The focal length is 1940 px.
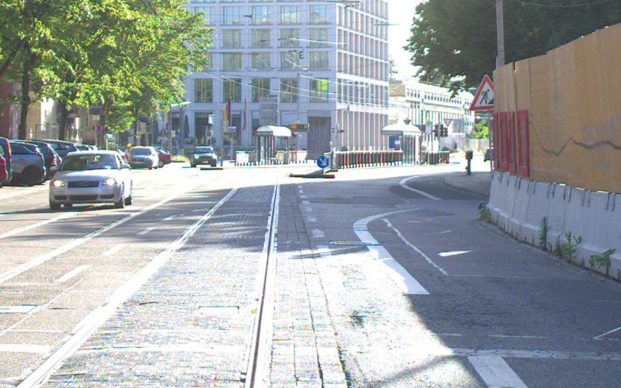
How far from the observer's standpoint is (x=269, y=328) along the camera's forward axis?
619 inches

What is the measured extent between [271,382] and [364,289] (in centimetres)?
768

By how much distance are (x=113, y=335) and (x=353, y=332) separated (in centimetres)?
189

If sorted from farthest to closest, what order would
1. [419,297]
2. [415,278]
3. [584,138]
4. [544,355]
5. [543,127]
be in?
[543,127] → [584,138] → [415,278] → [419,297] → [544,355]

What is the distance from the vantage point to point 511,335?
50.8 feet

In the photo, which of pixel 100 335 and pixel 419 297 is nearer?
pixel 100 335

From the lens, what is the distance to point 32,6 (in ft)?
213

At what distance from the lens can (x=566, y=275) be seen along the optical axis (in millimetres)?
23005

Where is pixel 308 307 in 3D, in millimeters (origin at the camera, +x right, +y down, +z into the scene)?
(-14, 1026, 17642)

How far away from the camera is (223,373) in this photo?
495 inches

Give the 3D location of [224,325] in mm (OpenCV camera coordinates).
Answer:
(-704, 1058, 15766)

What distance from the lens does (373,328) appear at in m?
15.7

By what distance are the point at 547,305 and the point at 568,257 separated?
8.86m

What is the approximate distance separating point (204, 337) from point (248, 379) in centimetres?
253

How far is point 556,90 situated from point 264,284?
40.0 ft

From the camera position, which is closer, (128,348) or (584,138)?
(128,348)

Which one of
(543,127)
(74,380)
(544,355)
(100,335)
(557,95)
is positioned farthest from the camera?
(543,127)

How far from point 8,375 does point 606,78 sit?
46.6ft

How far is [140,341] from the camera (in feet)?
47.4

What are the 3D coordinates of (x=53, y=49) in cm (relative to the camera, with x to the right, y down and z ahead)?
(-1051, -587, 7898)

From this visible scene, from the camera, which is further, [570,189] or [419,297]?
[570,189]

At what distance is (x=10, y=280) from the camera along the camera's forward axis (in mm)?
20499

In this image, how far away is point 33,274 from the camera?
2147 centimetres
